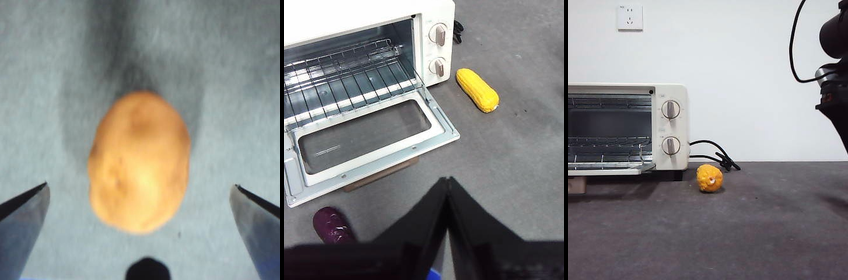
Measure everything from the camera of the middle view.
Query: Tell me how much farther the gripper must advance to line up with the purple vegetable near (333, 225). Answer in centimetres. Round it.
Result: Around 24 cm forward.
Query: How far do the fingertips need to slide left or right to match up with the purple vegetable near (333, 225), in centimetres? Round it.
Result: Close to 16 cm left.
